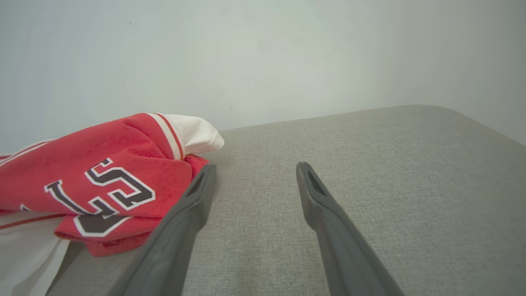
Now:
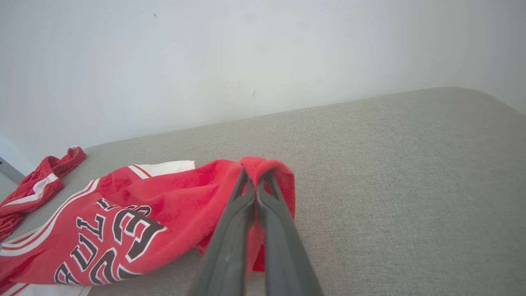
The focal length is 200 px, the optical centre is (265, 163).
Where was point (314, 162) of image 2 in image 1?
[289, 168]
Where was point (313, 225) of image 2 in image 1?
[286, 234]
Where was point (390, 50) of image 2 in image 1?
[361, 71]
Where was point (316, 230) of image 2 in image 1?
[290, 240]
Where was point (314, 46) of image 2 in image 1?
[290, 64]
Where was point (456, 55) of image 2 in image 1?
[422, 78]
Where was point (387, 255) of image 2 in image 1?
hidden
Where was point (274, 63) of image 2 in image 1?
[251, 79]
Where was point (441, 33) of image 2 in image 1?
[407, 57]
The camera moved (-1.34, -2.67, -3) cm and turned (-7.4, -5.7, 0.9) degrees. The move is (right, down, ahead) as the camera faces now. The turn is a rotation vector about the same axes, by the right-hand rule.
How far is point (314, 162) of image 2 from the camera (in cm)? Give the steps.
Same point in image 1: (289, 168)
Lens distortion: small
With the camera's turn undone = (289, 168) rotated by (7.4, 5.7, -0.9) degrees = (310, 141)
Disparity in y = 141 - 162 = -21 px
Pixels from centre = 141 - 163 = -22 px
Depth = (focal length * move down - pixels from centre * move ahead) / disparity = (200 * (-2.67) - (-22) * (-3)) / (-21) = (-534 - 66) / (-21) = -600 / (-21) = 28.6 cm
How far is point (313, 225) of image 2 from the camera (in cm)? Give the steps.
Same point in image 1: (286, 234)
Lens distortion: small
With the camera's turn undone = (286, 234) rotated by (7.4, 5.7, -0.9) degrees = (306, 206)
Disparity in y = 206 - 225 = -19 px
Pixels from centre = 206 - 163 = 43 px
Depth = (focal length * move down - pixels from centre * move ahead) / disparity = (200 * (-2.67) - 43 * (-3)) / (-19) = (-534 - (-129)) / (-19) = -405 / (-19) = 21.3 cm
